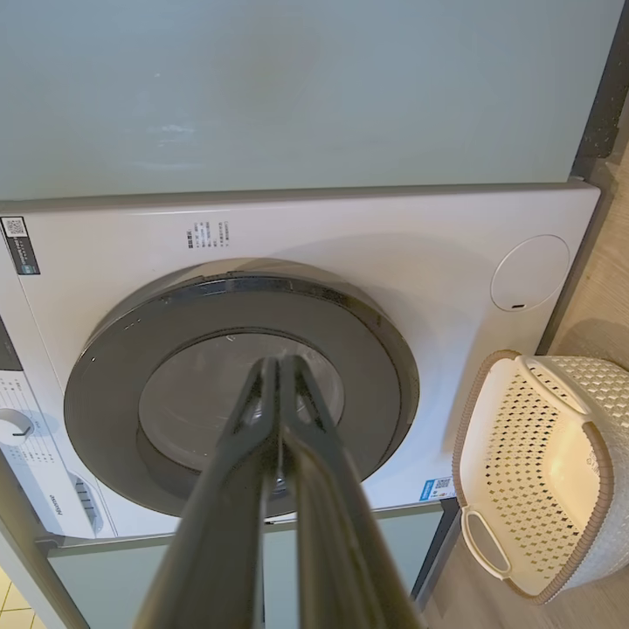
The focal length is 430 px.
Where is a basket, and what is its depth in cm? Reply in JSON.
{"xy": [535, 494], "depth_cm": 65.4}
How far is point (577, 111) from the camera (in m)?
0.47
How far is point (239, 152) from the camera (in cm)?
43.9
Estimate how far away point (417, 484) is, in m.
0.79
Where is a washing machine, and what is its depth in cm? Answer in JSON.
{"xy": [113, 304], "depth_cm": 51.0}
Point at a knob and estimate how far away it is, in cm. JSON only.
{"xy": [11, 426], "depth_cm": 57.8}
